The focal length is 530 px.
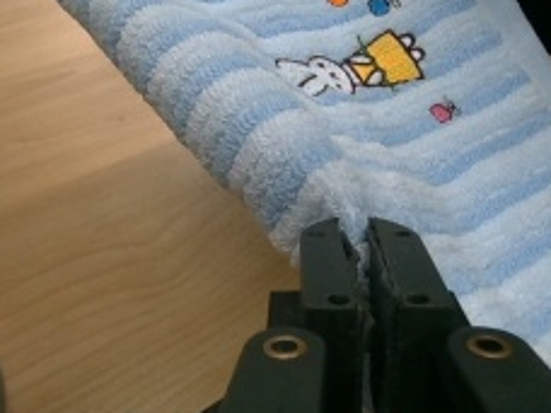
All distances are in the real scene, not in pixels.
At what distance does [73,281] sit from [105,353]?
4.1 cm

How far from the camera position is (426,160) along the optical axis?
18.2 centimetres

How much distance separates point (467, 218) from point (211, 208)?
13.7 centimetres

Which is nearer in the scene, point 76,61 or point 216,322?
point 216,322

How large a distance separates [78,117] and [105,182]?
0.205 ft

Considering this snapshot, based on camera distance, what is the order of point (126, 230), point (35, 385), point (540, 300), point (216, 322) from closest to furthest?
point (540, 300)
point (35, 385)
point (216, 322)
point (126, 230)

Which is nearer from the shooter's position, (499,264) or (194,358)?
(499,264)

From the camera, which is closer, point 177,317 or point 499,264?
point 499,264

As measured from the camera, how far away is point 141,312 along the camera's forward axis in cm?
22.5

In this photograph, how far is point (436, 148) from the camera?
0.603ft

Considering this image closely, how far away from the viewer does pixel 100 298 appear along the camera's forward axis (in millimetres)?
229

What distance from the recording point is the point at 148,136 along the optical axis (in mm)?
310

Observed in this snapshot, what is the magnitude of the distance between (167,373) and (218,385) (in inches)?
0.82

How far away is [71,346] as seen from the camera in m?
0.212

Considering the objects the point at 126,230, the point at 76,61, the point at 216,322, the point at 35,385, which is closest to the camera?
the point at 35,385

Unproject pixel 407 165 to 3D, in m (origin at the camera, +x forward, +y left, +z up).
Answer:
(0.180, -0.046, 0.014)

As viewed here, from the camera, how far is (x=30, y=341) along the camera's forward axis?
0.698ft

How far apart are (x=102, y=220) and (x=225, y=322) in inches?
3.35

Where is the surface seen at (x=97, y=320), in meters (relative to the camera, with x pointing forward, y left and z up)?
(0.222, 0.074, -0.048)

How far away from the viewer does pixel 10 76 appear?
1.134 feet

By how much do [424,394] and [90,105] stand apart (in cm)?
29.8

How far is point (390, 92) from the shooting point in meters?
0.193

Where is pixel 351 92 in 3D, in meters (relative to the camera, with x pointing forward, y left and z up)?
(0.192, -0.028, 0.041)
